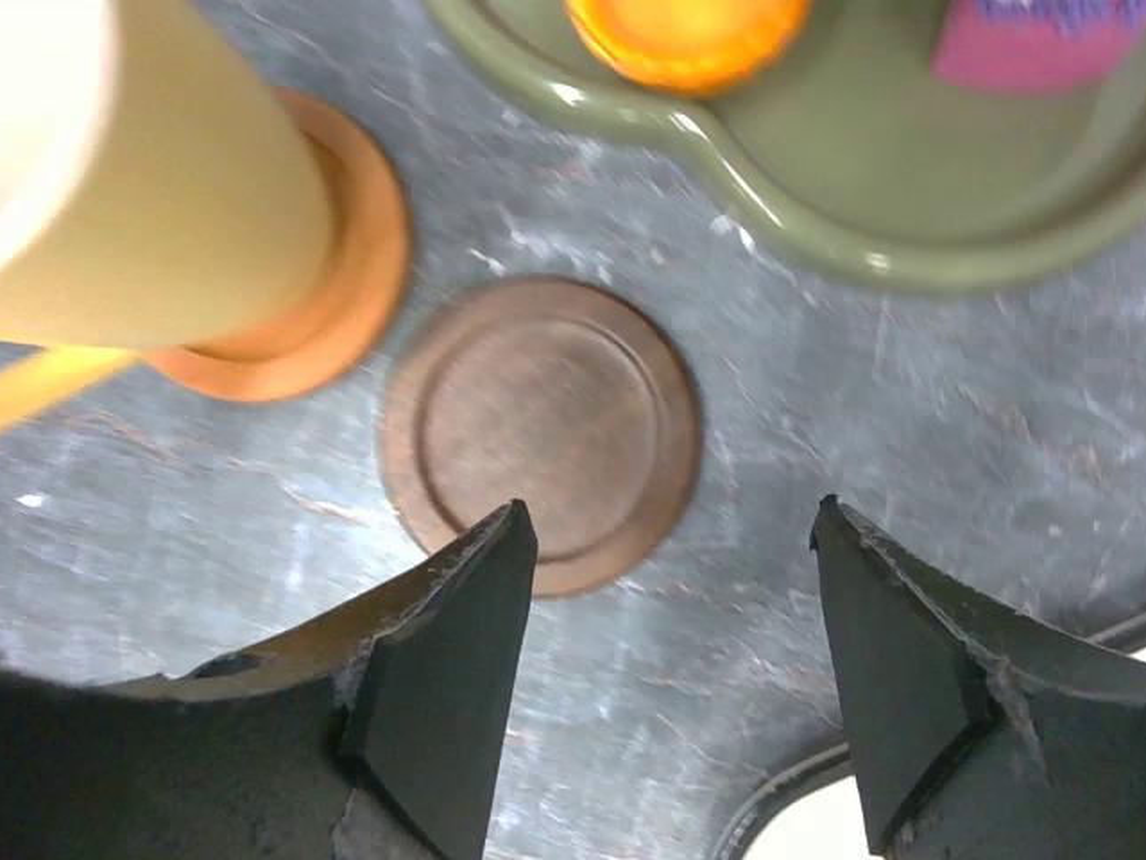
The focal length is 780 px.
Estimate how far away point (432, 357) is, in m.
0.22
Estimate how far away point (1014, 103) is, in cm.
21.6
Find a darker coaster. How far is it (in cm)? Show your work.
Position in the image: (541, 398)
Edge pixels: (396, 370), (690, 494)
Size in the image = √((690 - 396)² + (494 - 370)²) = 319 px
Actual size ≈ 9.0 cm
Depth = focal length · actual size / size in the image = 780 · 9.0 / 319 = 22.0 cm
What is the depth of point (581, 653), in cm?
22.0
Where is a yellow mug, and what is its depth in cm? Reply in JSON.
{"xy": [135, 215], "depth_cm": 12.9}
